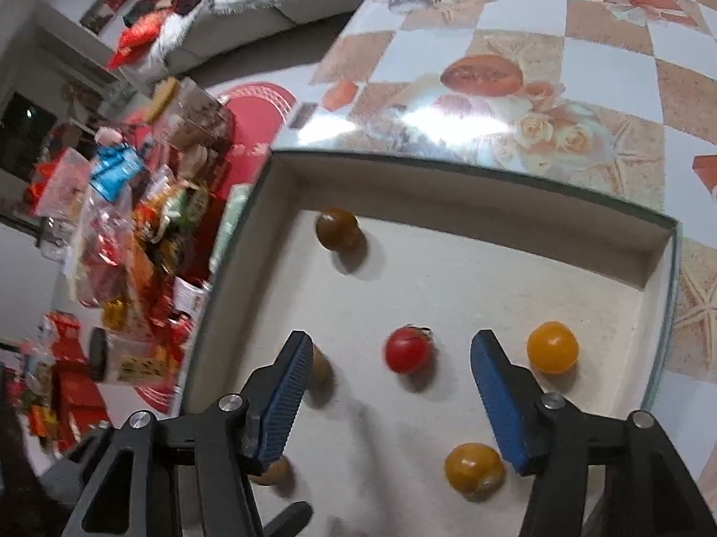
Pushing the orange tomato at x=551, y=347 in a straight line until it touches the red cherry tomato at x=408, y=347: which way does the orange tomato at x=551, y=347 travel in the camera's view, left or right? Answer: left
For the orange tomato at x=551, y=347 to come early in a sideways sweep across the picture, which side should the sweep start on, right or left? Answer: right
